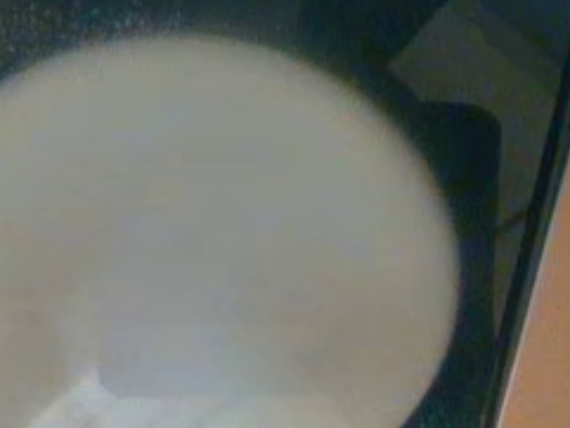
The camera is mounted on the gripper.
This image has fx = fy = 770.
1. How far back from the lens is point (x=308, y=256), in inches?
Around 3.0 in.
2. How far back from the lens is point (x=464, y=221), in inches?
Around 3.1 in.
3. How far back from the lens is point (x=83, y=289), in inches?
Around 3.0 in.
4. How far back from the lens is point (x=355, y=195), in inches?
Around 3.0 in.
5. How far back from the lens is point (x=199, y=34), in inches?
Around 2.7 in.
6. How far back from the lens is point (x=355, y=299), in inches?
Around 3.1 in.
